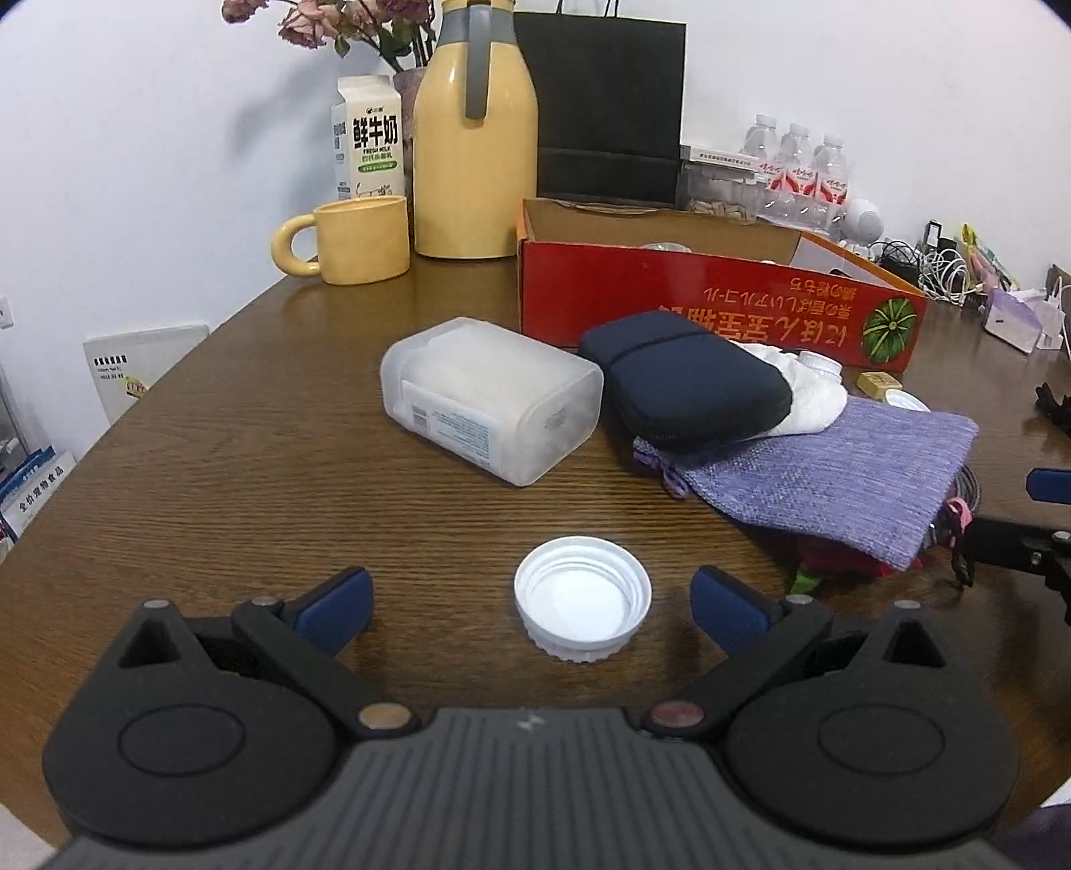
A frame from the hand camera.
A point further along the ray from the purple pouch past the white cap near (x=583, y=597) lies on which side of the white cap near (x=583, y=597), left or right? left
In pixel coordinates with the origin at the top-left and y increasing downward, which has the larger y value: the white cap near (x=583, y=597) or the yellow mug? the white cap
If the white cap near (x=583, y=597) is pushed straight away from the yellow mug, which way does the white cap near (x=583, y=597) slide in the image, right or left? right
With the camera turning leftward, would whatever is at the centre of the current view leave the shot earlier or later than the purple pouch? later
